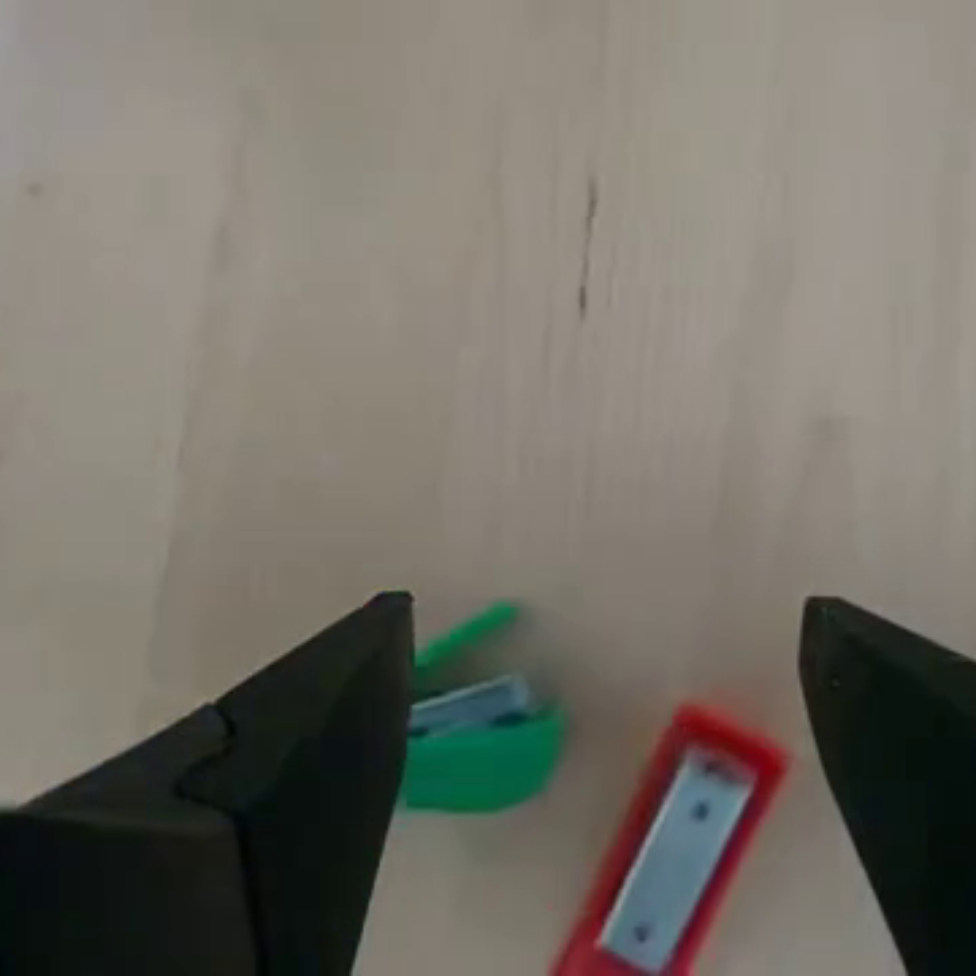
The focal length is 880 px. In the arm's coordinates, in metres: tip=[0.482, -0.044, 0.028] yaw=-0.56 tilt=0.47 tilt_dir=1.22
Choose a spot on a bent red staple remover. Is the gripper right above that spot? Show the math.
Bent red staple remover: pixel (714, 771)
Going straight down, the gripper lands at: (621, 623)
Offset right in the image ≈ 0.014 m
Offset up in the image ≈ -0.022 m
Image right, in the arm's axes = (cos(yaw), sin(yaw)) = (cos(-0.56), sin(-0.56)) = (0.847, -0.531)
Image up, in the arm's axes = (-sin(yaw), cos(yaw)) = (0.531, 0.847)
Move = offset right × image right + offset up × image up = 0.014 × (0.847, -0.531) + (-0.022) × (0.531, 0.847) = (0.000, -0.026) m
New position = tip + move = (0.482, -0.044) + (0.000, -0.026) = (0.482, -0.070) m
Distance to move = √(0.000² + (-0.026)²) = 0.026 m
Lined up (within 0.02 m)? 0.026 ≥ 0.02, so no
